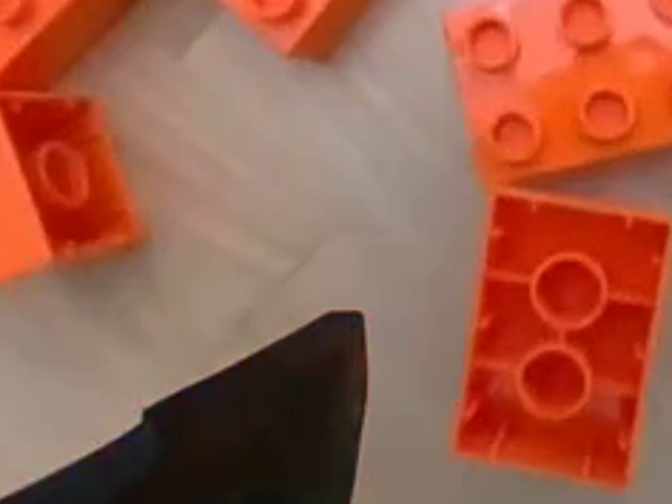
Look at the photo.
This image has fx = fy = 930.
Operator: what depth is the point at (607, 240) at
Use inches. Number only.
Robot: 5.8
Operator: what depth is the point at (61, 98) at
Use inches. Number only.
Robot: 7.0
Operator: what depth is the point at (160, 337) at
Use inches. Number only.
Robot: 7.8
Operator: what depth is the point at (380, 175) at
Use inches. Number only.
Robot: 7.0
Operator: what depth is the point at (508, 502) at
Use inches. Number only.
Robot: 7.1
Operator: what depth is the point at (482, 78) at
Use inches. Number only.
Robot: 5.9
